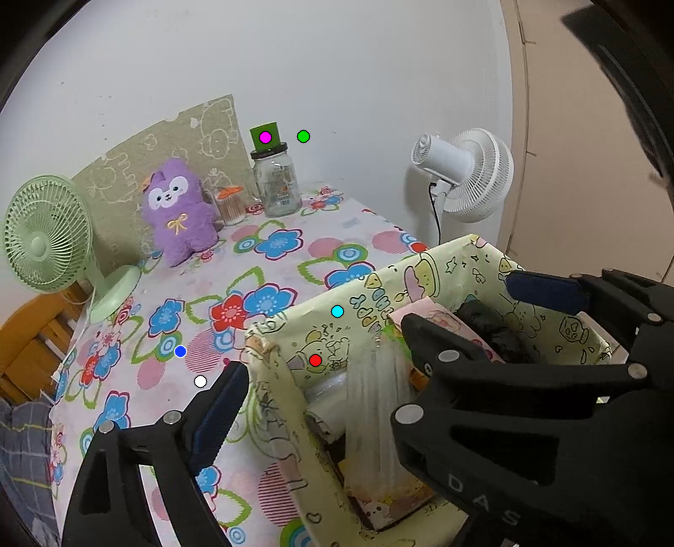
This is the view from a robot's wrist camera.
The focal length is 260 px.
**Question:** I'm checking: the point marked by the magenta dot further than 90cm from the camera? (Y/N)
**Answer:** N

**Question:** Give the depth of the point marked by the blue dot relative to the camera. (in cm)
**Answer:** 27.6cm

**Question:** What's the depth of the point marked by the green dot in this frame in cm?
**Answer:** 54.1cm

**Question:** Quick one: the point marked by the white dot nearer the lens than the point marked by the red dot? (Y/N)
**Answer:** N

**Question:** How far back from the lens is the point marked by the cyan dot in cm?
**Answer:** 17.0cm

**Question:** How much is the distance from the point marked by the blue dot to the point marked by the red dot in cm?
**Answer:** 20.3cm

